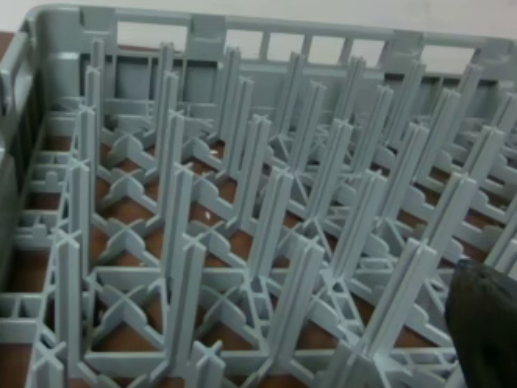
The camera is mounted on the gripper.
Measured against the claw, the rack located at (x=322, y=168) lies right.
The forward offset of the rack located at (x=322, y=168) from the gripper's fingertips along the gripper's axis is 232 mm.
